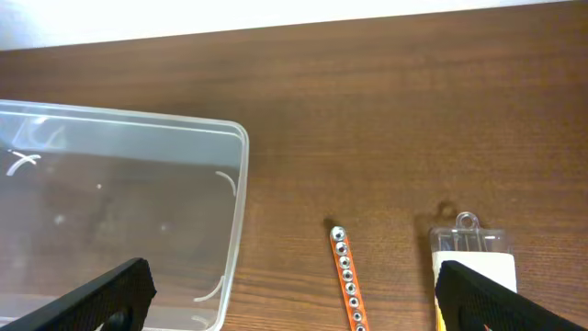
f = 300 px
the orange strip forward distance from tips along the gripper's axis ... 14.1 cm
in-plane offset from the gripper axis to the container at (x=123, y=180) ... left 23.3 cm, down 11.8 cm
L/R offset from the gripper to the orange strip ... right 6.9 cm
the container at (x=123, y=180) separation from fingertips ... 38.9 cm
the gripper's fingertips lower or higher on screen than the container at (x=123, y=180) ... lower
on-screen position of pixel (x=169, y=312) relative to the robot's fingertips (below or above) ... below
